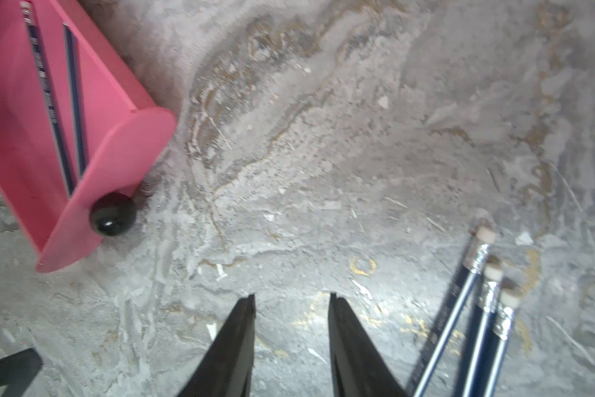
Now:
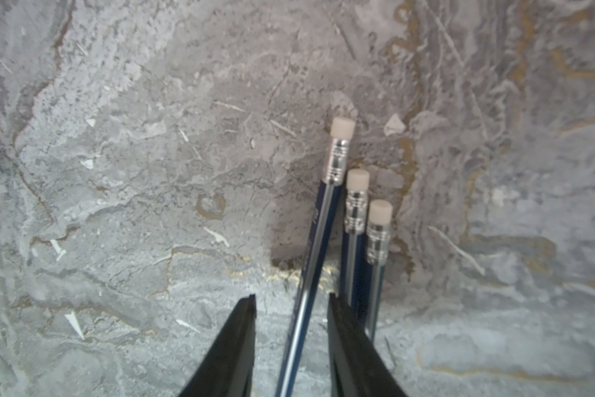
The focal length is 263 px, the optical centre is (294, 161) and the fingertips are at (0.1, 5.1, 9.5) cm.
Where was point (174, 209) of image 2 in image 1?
[331, 262]
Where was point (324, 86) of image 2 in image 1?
[472, 203]
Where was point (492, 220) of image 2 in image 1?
out of view
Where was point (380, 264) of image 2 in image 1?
[504, 338]
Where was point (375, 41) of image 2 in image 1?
[515, 183]
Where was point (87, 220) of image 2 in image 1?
[254, 255]
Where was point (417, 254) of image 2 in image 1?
[535, 336]
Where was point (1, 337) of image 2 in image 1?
[140, 331]
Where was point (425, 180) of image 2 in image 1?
[546, 281]
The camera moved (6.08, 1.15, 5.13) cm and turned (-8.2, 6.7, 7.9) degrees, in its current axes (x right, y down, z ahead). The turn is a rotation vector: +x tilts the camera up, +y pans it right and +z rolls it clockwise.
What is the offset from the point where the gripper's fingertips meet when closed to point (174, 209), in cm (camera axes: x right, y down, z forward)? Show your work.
Same point in image 1: (331, 262)
Lens distortion: small
Without the rotation = (331, 262) rotated by (8.2, -6.7, -7.9) degrees = (309, 216)
Shift in x = 309 - 174 = 135 px
Pixels from centre = 309 - 294 = 15 px
Depth = (focal length * move right - pixels from centre * move ahead) / shift = (263 * 6.08 - 15 * 5.13) / 135 = (1599.04 - 76.95) / 135 = 1522.09 / 135 = 11.3 cm
Right of the camera ≈ -5.1 cm
Down from the camera ≈ 1.9 cm
From the fingertips = (right, down, depth) - fingertips = (-5.1, 1.9, 11.3) - (0.1, 5.1, 9.5) = (-5.2, -3.2, 1.8) cm
Between the fingers? no
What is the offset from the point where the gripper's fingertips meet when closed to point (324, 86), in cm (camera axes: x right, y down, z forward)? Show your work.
Same point in image 1: (472, 203)
Lens distortion: small
Without the rotation = (472, 203) rotated by (8.2, -6.7, -7.9) degrees = (431, 143)
Shift in x = 431 - 324 = 107 px
Pixels from centre = 431 - 294 = 137 px
Depth = (focal length * move right - pixels from centre * move ahead) / shift = (263 * 6.08 - 137 * 5.13) / 107 = (1599.04 - 702.81) / 107 = 896.23 / 107 = 8.4 cm
Right of the camera ≈ 1.0 cm
Down from the camera ≈ -2.2 cm
From the fingertips = (right, down, depth) - fingertips = (1.0, -2.2, 8.4) - (0.1, 5.1, 9.5) = (0.9, -7.3, -1.1) cm
Between the fingers? no
